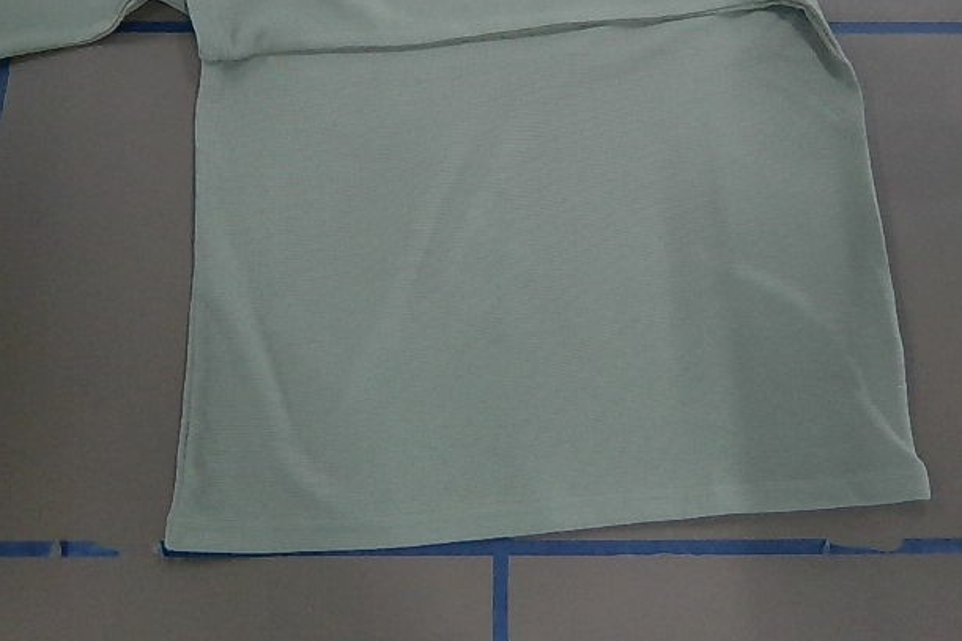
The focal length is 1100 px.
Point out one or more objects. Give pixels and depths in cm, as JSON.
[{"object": "olive green long-sleeve shirt", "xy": [525, 197], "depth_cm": 85.0}]
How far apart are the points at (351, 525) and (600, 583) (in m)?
0.175
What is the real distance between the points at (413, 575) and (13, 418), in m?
0.308
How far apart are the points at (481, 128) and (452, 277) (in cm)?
12.1
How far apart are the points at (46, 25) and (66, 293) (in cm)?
22.5
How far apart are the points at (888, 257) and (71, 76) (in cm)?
65.4
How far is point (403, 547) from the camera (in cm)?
75.7
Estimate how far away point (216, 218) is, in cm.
83.0
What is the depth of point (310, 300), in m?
0.815
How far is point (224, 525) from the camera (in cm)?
75.5
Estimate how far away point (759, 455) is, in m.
0.781
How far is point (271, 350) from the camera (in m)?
0.799
